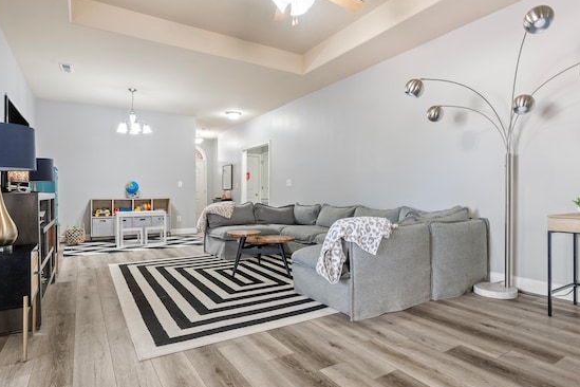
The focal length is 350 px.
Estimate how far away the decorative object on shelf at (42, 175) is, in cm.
399.0
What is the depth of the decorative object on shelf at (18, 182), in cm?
338.7
